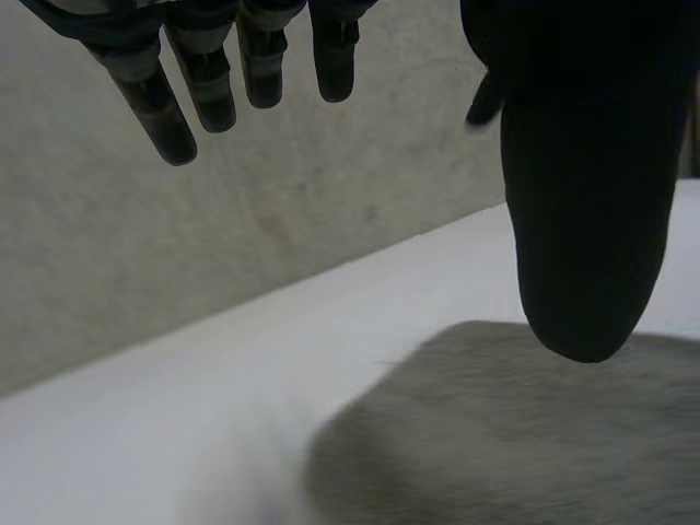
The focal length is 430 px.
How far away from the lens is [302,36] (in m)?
0.681

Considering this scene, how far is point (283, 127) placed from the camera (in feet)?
2.260

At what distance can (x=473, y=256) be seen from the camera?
625mm

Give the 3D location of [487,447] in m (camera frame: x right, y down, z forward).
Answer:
(0.087, 0.116, 0.272)

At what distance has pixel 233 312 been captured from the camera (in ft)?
2.198

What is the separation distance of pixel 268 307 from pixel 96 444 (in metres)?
0.291

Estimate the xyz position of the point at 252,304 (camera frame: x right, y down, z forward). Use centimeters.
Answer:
(-15.7, 6.1, 68.3)

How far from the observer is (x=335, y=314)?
550mm

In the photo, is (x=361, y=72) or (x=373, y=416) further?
(x=361, y=72)

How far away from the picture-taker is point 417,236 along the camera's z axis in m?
0.816

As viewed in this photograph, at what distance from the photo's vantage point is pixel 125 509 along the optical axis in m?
0.303

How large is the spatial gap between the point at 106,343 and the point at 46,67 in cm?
38.0

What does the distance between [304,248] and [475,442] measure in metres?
0.502

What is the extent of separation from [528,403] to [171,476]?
10.68 inches

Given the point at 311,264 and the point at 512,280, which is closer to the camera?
the point at 512,280

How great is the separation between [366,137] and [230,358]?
0.449 meters

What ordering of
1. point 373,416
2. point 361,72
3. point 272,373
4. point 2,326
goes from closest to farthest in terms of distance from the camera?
point 373,416, point 272,373, point 2,326, point 361,72

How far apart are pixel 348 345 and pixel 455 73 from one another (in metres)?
0.602

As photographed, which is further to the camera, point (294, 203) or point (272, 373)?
point (294, 203)

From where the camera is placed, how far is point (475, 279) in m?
0.541

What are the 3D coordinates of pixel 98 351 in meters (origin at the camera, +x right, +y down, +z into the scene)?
(-0.366, 0.124, 0.620)

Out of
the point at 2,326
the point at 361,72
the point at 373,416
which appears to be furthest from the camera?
the point at 361,72

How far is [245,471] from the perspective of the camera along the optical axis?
1.012 ft
